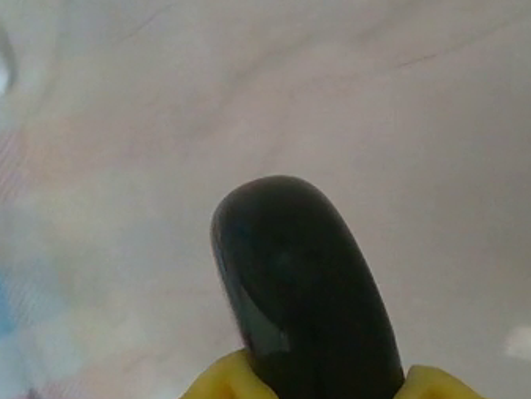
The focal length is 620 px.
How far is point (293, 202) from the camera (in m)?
0.09
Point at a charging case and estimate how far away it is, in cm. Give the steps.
Pixel: (300, 297)
Edges: (244, 356), (382, 301)
Apparent size = √((382 - 244)² + (356 - 301)²) = 149 px
True size ≈ 2.1 cm
Depth = focal length × true size / apparent size = 620 × 2.1 / 149 = 8.7 cm
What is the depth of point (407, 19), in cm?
14.8
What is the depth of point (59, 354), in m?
0.58
